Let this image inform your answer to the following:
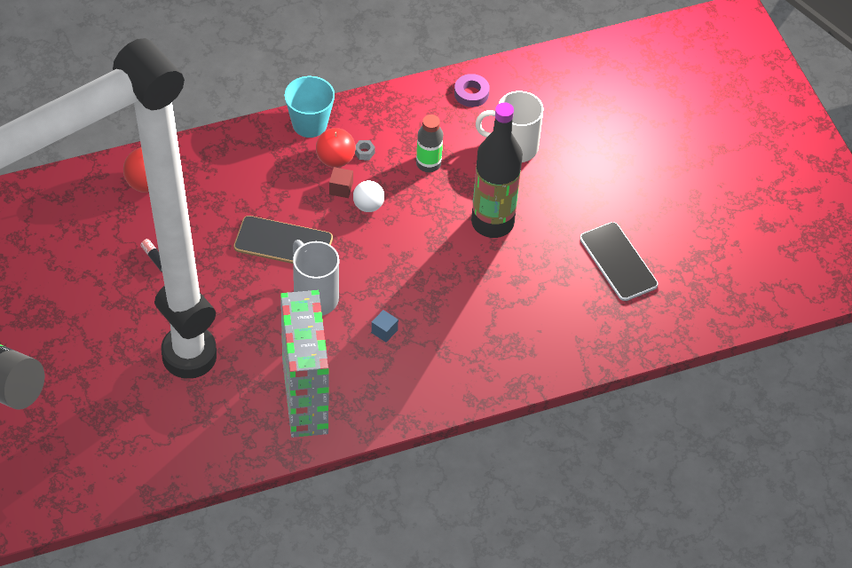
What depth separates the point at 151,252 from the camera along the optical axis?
3.720m

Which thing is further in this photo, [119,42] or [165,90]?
[119,42]

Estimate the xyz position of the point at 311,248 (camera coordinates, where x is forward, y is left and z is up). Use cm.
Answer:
(364.1, 19.1, 6.0)

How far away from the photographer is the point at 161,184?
3.183m

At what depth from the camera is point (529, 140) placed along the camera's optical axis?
12.611ft

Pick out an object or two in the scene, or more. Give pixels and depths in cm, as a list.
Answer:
- phone (619, 261): 375.9 cm
- cup (310, 105): 392.5 cm

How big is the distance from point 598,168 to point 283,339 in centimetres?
72.3

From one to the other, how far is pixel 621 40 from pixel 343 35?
3.635ft

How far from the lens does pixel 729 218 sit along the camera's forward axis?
12.576 ft

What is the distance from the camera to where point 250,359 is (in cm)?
362.1

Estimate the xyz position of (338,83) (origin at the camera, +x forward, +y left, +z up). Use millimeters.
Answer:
(4934, 198, 454)

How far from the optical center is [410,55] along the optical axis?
4992 millimetres

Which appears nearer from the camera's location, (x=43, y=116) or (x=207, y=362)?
(x=43, y=116)

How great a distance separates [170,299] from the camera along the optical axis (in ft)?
11.307

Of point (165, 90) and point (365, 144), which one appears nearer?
point (165, 90)

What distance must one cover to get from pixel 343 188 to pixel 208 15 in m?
1.362

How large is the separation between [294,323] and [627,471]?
1164mm

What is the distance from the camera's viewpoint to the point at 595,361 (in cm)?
364.6
